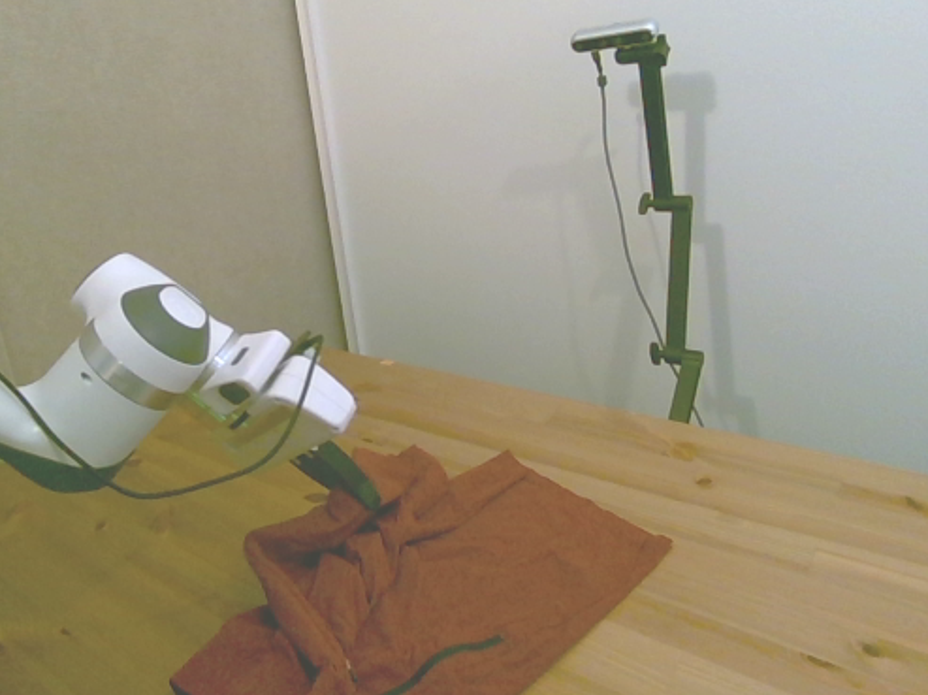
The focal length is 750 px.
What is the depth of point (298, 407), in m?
0.645
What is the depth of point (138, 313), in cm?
57.1
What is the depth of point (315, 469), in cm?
72.7
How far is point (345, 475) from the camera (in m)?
0.717
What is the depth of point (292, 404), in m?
0.637
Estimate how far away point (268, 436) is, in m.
0.708
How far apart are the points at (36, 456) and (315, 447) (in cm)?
24.3
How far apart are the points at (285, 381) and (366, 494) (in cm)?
16.6
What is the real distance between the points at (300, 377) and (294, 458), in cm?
12.8
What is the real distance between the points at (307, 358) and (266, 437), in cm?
10.8
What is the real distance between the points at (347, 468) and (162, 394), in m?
0.218
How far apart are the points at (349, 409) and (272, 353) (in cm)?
8.4
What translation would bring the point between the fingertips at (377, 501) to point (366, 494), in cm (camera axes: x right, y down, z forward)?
-1.1, -1.2, -1.4
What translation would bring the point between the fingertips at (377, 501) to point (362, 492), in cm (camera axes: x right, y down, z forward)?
-1.5, -1.5, -1.7
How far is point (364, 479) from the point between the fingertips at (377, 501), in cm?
3.0
